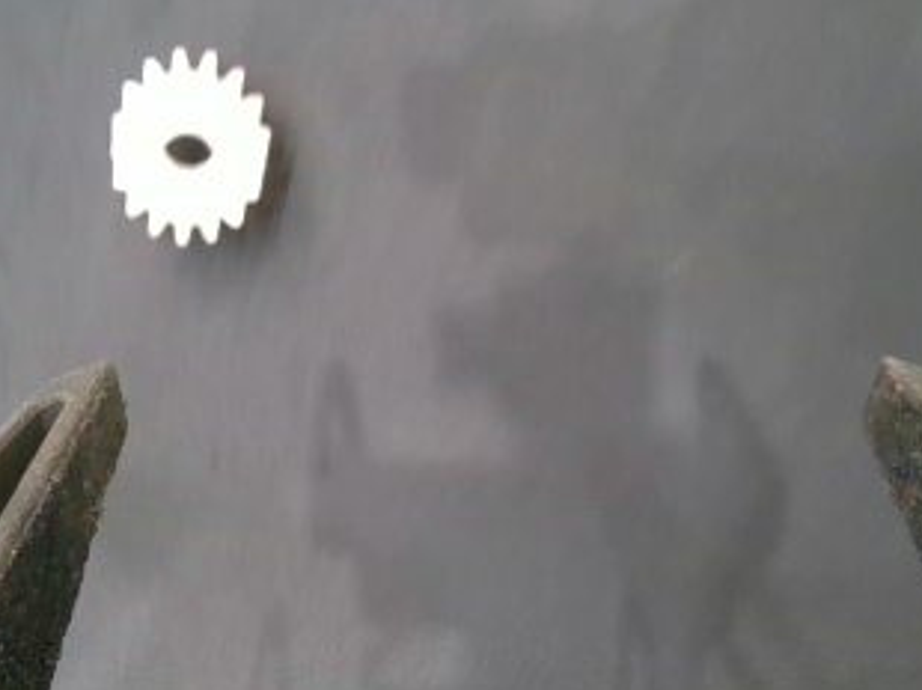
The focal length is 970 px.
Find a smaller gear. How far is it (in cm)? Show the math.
Location: (191, 138)
Opposite edges: (190, 66), (190, 236)
Size in the image = 236 - 66 = 170 px
Real size ≈ 4.4 cm
Depth = focal length · real size / size in the image = 970 · 4.4 / 170 = 25.1 cm
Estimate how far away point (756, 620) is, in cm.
27.5
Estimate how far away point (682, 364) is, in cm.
26.7
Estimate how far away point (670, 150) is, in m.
0.259
